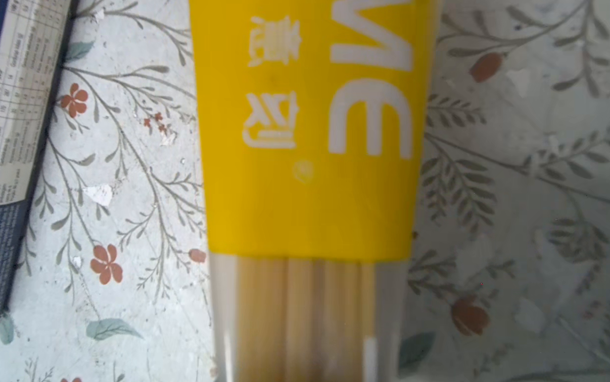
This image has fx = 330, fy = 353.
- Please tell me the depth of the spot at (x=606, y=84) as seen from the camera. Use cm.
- 10.2cm
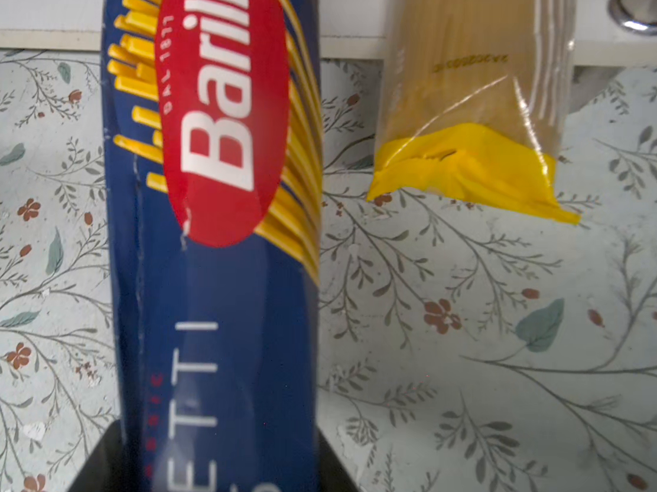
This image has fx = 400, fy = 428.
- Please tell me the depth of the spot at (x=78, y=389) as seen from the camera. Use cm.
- 21.6cm
